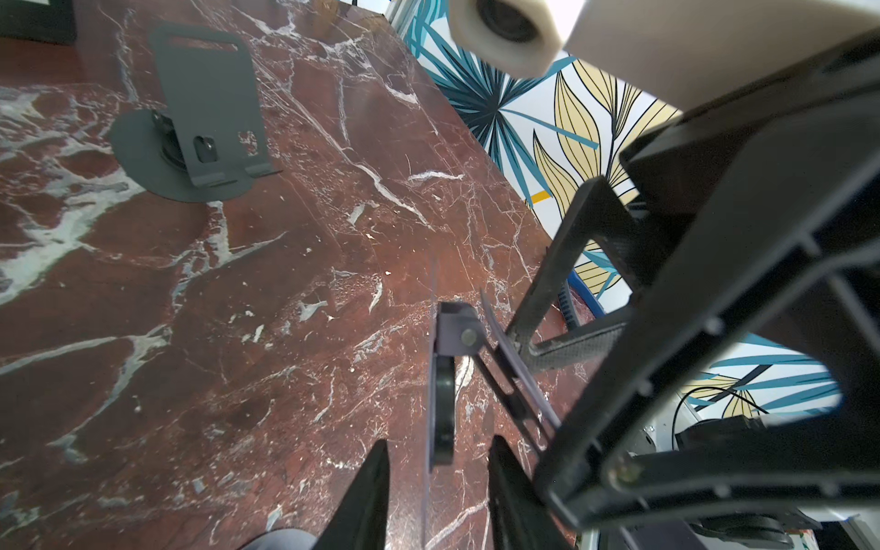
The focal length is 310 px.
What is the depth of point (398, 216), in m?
0.353
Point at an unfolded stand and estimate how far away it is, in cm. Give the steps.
Position in the image: (199, 118)
Endpoints: (109, 132), (257, 95)
Size in the image = √((257 - 109)² + (132 - 95)²) = 153 px
Physical size ≈ 10.4 cm
Distance from the camera = focal length · physical size / size in the image = 310 · 10.4 / 153 = 21.1 cm
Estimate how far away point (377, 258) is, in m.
0.306
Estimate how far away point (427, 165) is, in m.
0.440
